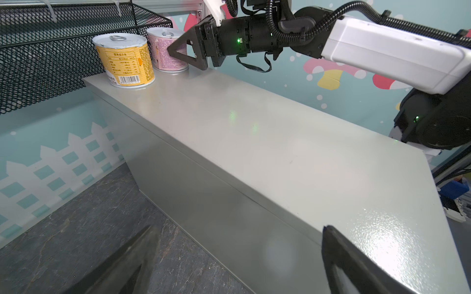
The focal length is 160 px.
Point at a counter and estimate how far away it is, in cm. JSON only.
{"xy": [280, 142], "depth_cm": 22.6}
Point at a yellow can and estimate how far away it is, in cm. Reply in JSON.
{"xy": [124, 58], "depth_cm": 25.5}
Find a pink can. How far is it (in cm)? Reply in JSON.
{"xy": [163, 51], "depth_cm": 31.9}
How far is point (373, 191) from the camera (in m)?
0.183
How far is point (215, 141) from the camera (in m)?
0.213
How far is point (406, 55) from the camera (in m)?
0.210
